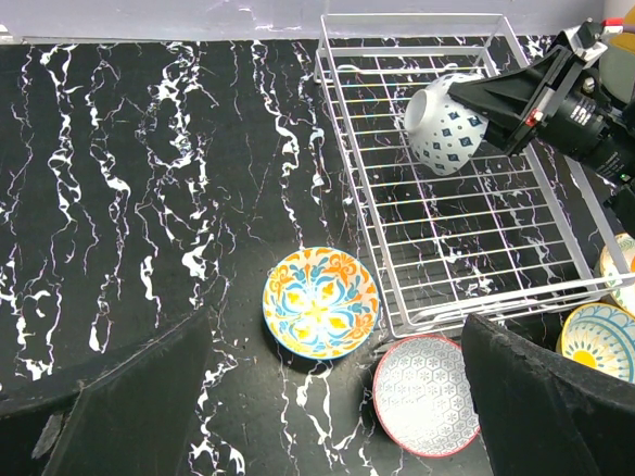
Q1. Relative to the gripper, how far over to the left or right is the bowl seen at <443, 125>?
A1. Roughly 108 millimeters to the right.

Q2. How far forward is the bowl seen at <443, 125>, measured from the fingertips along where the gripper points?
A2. Approx. 316 millimeters.

